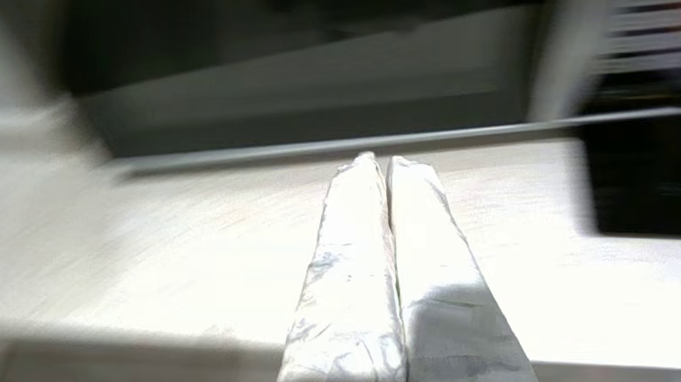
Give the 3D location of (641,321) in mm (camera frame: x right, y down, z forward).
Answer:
(213, 93, 403)

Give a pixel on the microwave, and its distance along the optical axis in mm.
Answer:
(292, 19), 390 mm

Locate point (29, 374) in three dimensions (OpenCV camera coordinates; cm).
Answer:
(-25.7, 15.2, 45.9)

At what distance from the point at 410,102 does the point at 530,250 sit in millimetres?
149

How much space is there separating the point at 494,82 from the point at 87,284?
1.191ft

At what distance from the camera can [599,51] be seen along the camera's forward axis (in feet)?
1.348

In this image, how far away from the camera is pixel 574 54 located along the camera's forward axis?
1.348ft

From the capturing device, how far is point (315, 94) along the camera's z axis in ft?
1.449

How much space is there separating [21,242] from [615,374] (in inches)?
19.20

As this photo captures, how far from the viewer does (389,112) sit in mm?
460

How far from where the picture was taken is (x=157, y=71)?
1.376 ft

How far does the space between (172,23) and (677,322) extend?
1.338 feet

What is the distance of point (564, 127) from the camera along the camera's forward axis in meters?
0.509

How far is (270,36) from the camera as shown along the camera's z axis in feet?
1.311

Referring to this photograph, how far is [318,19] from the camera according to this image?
1.283ft
